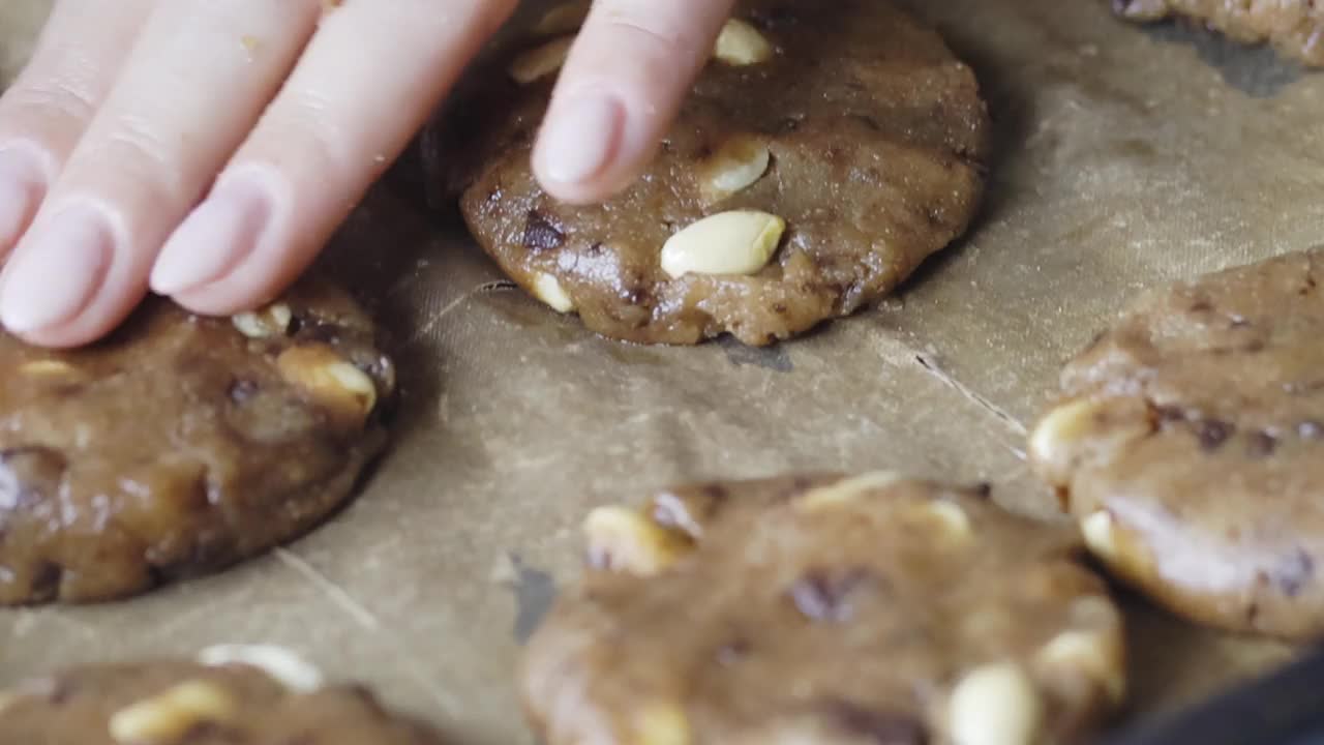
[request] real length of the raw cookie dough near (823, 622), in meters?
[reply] 0.062 m
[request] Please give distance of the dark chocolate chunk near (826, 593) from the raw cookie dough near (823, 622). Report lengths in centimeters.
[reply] 0.4 cm
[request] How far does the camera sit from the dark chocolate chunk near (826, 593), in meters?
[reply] 0.220 m
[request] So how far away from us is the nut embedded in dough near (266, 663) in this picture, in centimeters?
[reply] 22.9 cm
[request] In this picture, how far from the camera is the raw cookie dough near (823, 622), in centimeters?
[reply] 21.7 cm
